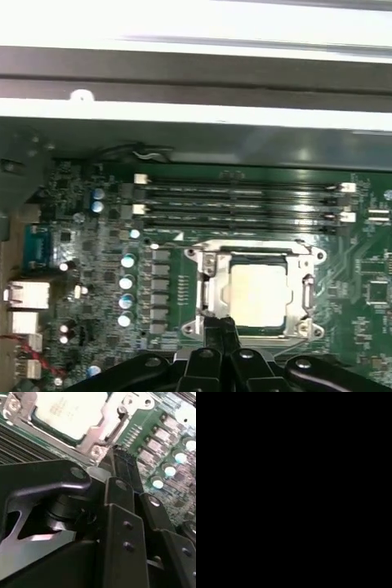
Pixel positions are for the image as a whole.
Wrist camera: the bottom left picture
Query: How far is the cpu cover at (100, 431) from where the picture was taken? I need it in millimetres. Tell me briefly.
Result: The range from the camera to the cpu cover at (100, 431) is 217 mm.
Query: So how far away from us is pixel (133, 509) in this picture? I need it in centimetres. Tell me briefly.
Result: In camera coordinates, pixel (133, 509) has a depth of 11.1 cm.
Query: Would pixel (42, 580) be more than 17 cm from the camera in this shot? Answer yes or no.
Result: no
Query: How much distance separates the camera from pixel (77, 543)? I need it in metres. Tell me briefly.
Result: The distance between the lens and pixel (77, 543) is 0.087 m.
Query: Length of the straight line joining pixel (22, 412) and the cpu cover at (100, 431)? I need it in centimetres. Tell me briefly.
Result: distance from pixel (22, 412) to the cpu cover at (100, 431) is roughly 5.9 cm
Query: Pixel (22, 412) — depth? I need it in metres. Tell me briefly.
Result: Along the camera's viewing axis, pixel (22, 412) is 0.212 m out.
